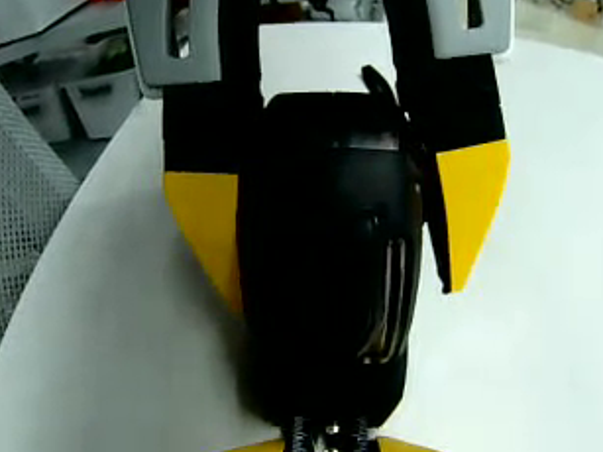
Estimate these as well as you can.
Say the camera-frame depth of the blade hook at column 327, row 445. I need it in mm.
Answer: The camera is 115mm from the blade hook at column 327, row 445.
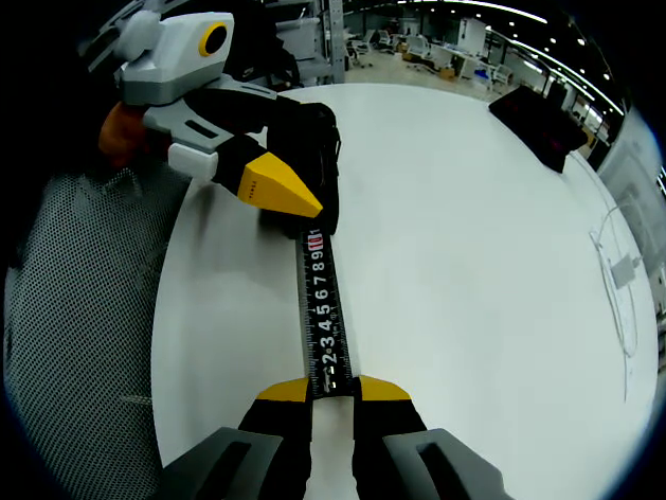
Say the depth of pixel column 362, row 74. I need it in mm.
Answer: The camera is 2015mm from pixel column 362, row 74.
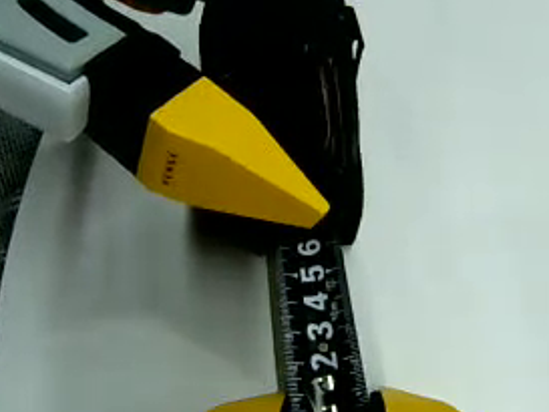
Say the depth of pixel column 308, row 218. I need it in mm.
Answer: The camera is 115mm from pixel column 308, row 218.
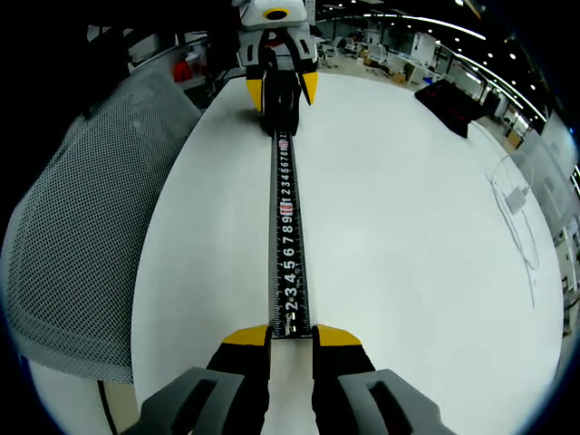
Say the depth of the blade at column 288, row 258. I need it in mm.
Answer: The camera is 145mm from the blade at column 288, row 258.
